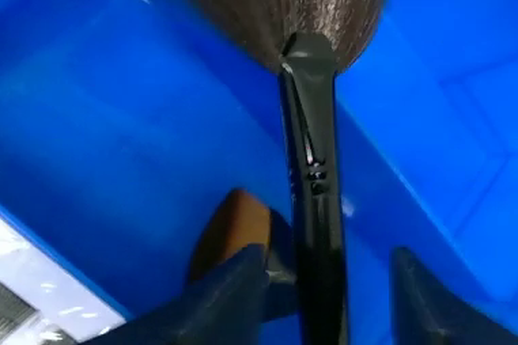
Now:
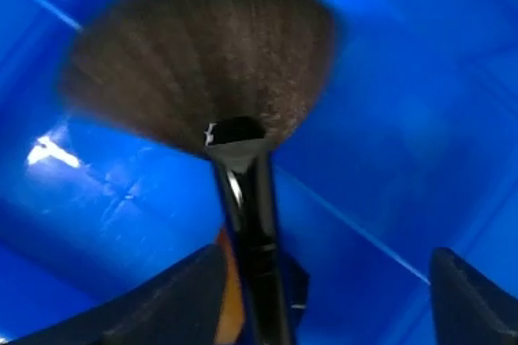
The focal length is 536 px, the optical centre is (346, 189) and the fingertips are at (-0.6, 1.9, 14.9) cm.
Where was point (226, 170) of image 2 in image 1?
[296, 84]
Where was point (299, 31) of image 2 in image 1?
out of view
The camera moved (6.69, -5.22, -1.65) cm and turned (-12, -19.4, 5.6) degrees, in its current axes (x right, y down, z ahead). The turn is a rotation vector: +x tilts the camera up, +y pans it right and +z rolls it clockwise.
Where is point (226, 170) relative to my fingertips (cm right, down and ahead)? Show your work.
In image 1: (296, 84)
Lens distortion: small
Corrected for the turn = (296, 84) rotated by (12, 19.4, -5.6) degrees = (466, -48)
Shift in x = 466 - 226 = 240 px
Pixels from centre = 466 - 346 = 120 px
Depth = (focal length · move right - pixels from centre · move ahead) / shift = (536 · 6.69 - 120 · (-1.65)) / 240 = (3585.84 - (-198)) / 240 = 3783.84 / 240 = 15.8 cm
Right of the camera = (x - centre x) · depth / focal length = (226 - 346) · 15.8 / 536 = -3.5 cm
Down from the camera = (y - centre y) · depth / focal length = (170 - 189) · 15.8 / 536 = -0.6 cm
From the fingertips = (right, down, depth) - fingertips = (-3.5, -0.6, 15.8) - (-0.6, 1.9, 14.9) = (-2.9, -2.5, 0.9) cm
Between the fingers? no
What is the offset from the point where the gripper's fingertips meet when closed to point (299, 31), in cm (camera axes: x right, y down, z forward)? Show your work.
In image 1: out of view, so can't triangulate
Depth ≈ 14.8 cm
Right of the camera = (x - centre x) · depth / focal length = (299 - 346) · 14.8 / 536 = -1.3 cm
Down from the camera = (y - centre y) · depth / focal length = (31 - 189) · 14.8 / 536 = -4.4 cm
From the fingertips = (right, down, depth) - fingertips = (-1.3, -4.4, 14.8) - (-0.6, 1.9, 14.9) = (-0.7, -6.3, -0.1) cm
Between the fingers? no
